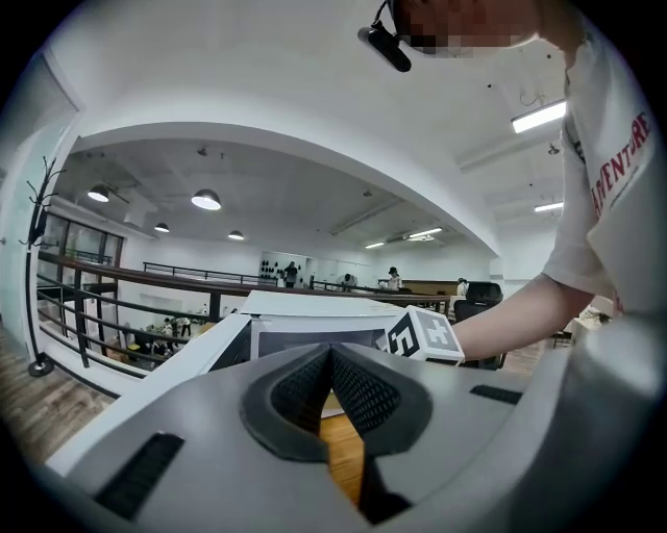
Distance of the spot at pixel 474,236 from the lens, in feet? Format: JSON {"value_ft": 7.4}
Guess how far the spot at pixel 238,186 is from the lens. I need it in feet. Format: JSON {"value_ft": 10.7}
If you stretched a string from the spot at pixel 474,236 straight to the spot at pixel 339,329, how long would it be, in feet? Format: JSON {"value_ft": 10.8}
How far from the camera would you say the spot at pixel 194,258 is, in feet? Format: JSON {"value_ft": 13.4}
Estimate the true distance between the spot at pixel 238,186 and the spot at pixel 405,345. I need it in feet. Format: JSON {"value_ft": 14.4}
